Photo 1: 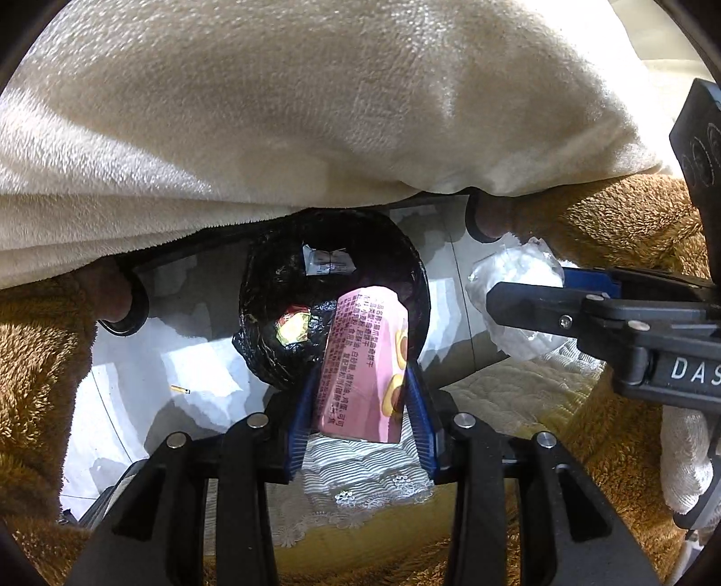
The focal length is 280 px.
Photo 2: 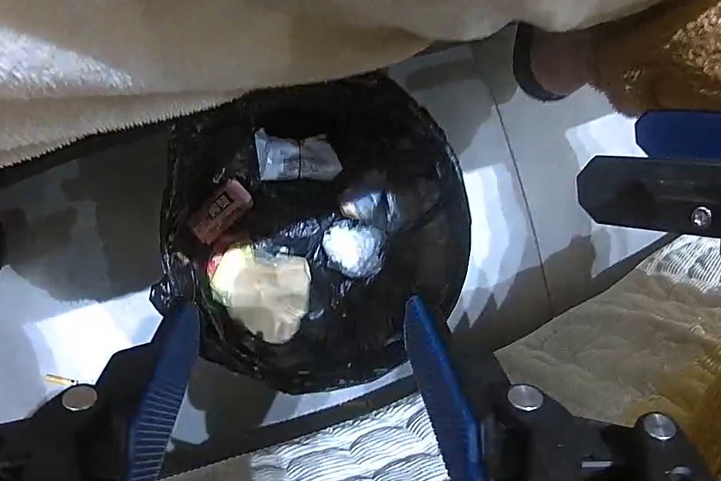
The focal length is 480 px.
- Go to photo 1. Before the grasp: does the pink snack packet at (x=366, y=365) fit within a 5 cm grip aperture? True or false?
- True
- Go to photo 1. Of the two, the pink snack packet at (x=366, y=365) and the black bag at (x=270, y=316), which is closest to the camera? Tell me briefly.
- The pink snack packet, I think.
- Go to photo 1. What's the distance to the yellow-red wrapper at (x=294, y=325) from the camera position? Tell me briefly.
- Looks like 41.9 cm.
